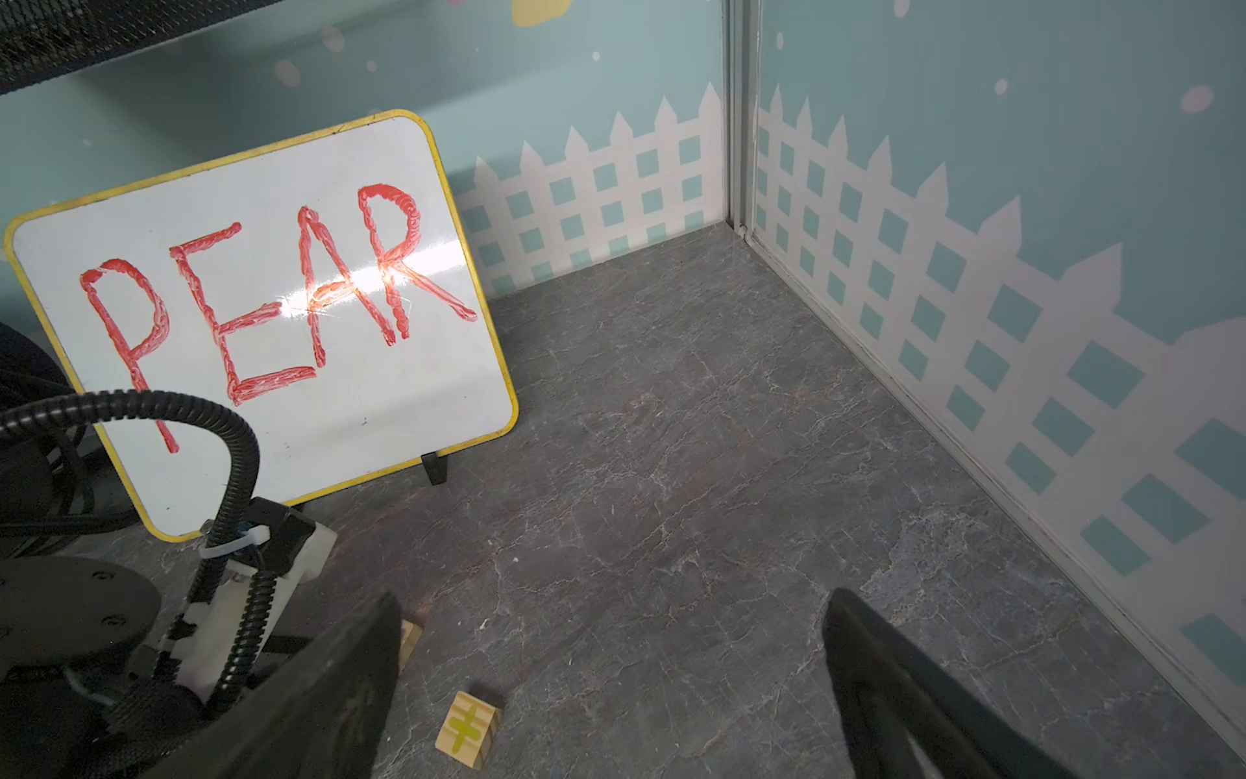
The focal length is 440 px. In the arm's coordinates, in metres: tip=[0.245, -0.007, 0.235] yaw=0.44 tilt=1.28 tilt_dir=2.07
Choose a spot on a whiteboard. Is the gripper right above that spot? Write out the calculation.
Whiteboard: at (365, 377)
Where the gripper would land: (694, 776)
Error right in the picture ≈ -0.262 m
Error up in the picture ≈ 0.258 m
Picture right, in the arm's axes = (cos(yaw), sin(yaw)) = (cos(0.44), sin(0.44)) = (0.905, 0.426)
Picture up, in the arm's axes = (-sin(yaw), cos(yaw)) = (-0.426, 0.905)
Move = error right · picture right + error up · picture up = -0.262 · (0.905, 0.426) + 0.258 · (-0.426, 0.905) = (-0.347, 0.122) m
New position = tip + move = (0.245, -0.007) + (-0.347, 0.122) = (-0.102, 0.115) m
Distance to move = √((-0.347)² + 0.122²) = 0.368 m
Lined up (within 0.02 m)? 0.368 ≥ 0.02, so no
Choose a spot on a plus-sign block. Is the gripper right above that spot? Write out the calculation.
Plus-sign block: at (474, 720)
Where the gripper would land: (694, 776)
Error right in the picture ≈ -0.135 m
Error up in the picture ≈ 0.026 m
Picture right, in the arm's axes = (cos(yaw), sin(yaw)) = (cos(0.44), sin(0.44)) = (0.905, 0.426)
Picture up, in the arm's axes = (-sin(yaw), cos(yaw)) = (-0.426, 0.905)
Move = error right · picture right + error up · picture up = -0.135 · (0.905, 0.426) + 0.026 · (-0.426, 0.905) = (-0.133, -0.034) m
New position = tip + move = (0.245, -0.007) + (-0.133, -0.034) = (0.112, -0.041) m
Distance to move = √((-0.133)² + (-0.034)²) = 0.137 m
Lined up (within 0.02 m)? 0.137 ≥ 0.02, so no
